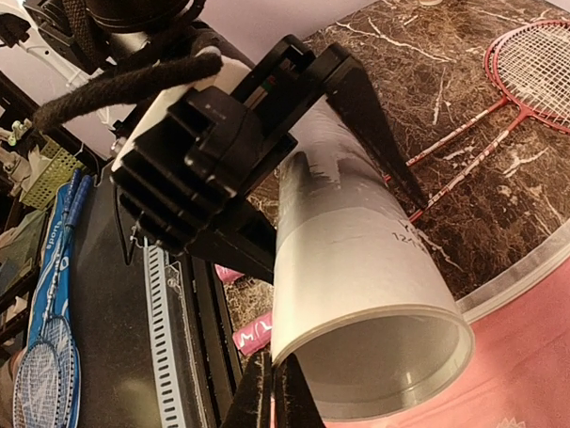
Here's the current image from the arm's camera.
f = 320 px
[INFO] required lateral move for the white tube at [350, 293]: right
